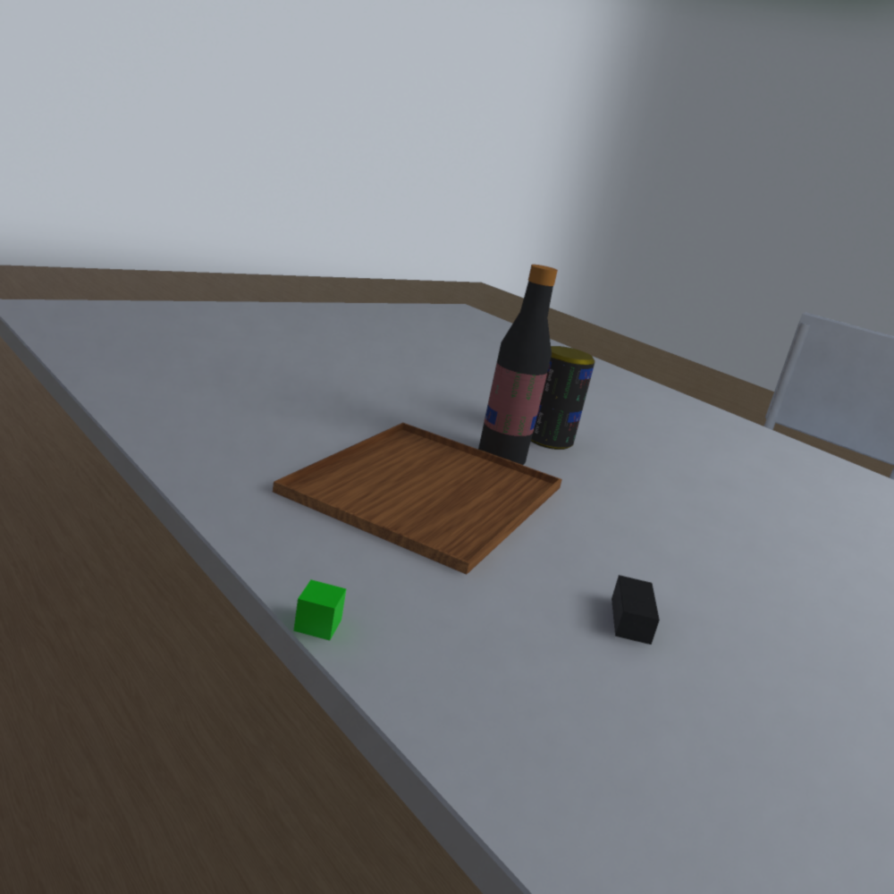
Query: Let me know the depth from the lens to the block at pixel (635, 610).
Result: Around 622 mm.
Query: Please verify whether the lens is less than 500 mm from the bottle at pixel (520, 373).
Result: No
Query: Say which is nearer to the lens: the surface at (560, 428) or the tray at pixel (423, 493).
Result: It's the tray at pixel (423, 493).
